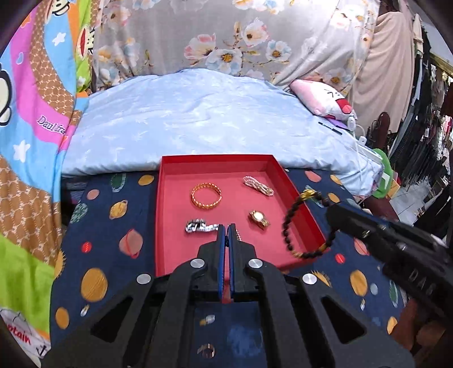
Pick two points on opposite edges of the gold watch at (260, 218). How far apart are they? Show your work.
True size: about 3.8 cm
Endpoints: (251, 211), (268, 225)
Size in pixels = sqrt((268 - 251)^2 + (225 - 211)^2) = 22 px
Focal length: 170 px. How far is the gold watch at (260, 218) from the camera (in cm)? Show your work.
Distance = focal length * true size / size in pixels = 170 * 3.8 / 22 = 29.4 cm
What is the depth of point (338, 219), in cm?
11.0
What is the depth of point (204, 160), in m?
0.349
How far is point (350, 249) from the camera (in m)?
0.272
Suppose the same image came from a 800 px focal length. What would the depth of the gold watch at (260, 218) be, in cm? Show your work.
Distance = focal length * true size / size in pixels = 800 * 3.8 / 22 = 138.2 cm
